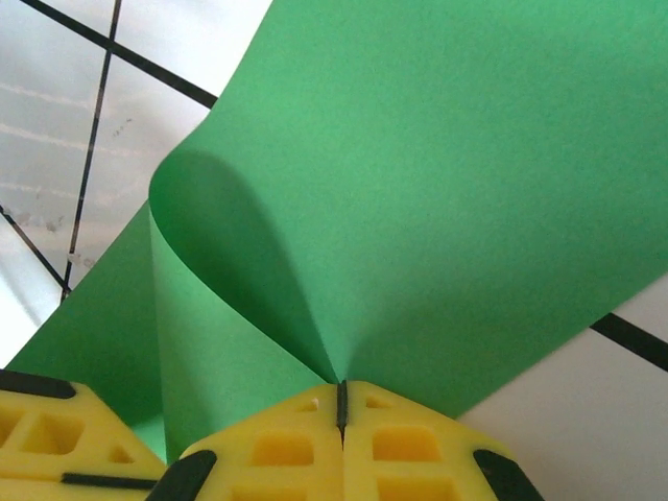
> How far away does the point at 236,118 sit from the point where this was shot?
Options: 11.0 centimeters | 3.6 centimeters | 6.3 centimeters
11.0 centimeters
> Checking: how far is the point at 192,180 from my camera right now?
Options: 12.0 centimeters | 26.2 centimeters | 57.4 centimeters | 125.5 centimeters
12.0 centimeters
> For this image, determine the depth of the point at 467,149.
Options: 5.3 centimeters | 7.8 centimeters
7.8 centimeters
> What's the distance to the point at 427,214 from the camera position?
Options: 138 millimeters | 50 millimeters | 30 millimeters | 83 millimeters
83 millimeters
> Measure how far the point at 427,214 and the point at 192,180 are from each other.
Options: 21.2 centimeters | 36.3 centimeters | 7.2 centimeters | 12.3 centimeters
7.2 centimeters
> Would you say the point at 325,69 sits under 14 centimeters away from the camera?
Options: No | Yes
Yes
